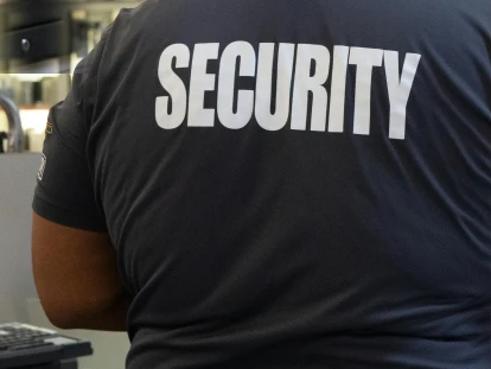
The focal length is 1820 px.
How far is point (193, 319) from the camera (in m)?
1.931
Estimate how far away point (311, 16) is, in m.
1.934
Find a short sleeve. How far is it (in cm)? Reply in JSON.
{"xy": [69, 164], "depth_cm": 207.1}
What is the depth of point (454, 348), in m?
1.902
